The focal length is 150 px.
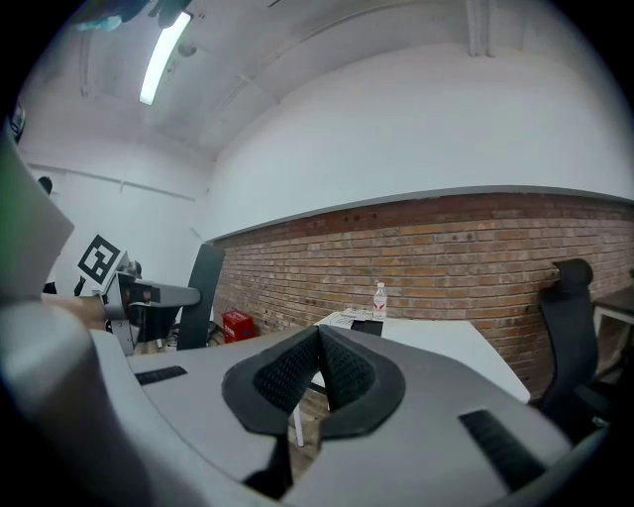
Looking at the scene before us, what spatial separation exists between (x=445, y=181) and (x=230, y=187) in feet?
7.281

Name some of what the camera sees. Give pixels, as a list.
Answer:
- water bottle (380, 297)

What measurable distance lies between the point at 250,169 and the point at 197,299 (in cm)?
178.0

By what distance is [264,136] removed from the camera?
4.783 feet

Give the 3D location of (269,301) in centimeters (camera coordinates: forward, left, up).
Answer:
(134.2, 45.7, -47.0)

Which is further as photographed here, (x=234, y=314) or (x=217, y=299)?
(x=217, y=299)

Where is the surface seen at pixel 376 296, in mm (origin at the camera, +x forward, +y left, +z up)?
(680, -282, -216)

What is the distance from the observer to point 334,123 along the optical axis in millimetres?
946

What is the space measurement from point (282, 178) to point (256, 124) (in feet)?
4.689

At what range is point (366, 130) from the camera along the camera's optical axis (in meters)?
0.807

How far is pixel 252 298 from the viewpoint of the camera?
59.23 inches

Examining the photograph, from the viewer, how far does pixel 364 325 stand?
0.531 meters

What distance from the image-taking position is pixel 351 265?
95.6 cm

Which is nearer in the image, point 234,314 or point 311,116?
point 311,116

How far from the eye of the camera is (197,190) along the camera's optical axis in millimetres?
2172

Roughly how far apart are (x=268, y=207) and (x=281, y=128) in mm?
924

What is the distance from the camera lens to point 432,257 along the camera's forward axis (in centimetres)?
70.2

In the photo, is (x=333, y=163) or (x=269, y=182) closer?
(x=333, y=163)
